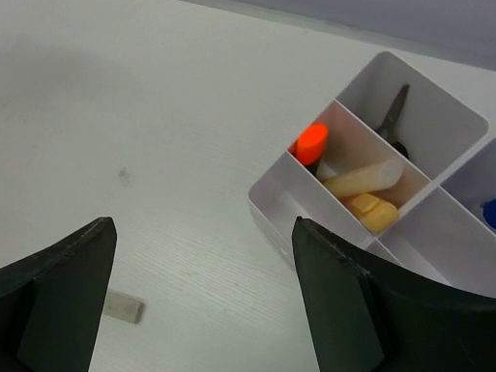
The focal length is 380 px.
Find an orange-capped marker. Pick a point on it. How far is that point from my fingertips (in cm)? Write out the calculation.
Where the fingertips would meet: pixel (201, 225), depth ~ 14.9 cm
Orange-capped marker: pixel (311, 142), depth ~ 29.3 cm
Ahead = object depth - fingertip depth = 29.3 - 14.9 = 14.4 cm
Right of the fingertips ~ 8.5 cm
Down from the fingertips ~ -4.4 cm
Straight-line distance = sqrt(ahead**2 + right**2 + down**2) = sqrt(14.4**2 + 8.5**2 + (-4.4)**2) = 17.3 cm
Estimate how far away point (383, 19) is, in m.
0.447
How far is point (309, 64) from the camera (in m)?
0.446
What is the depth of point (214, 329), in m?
0.353
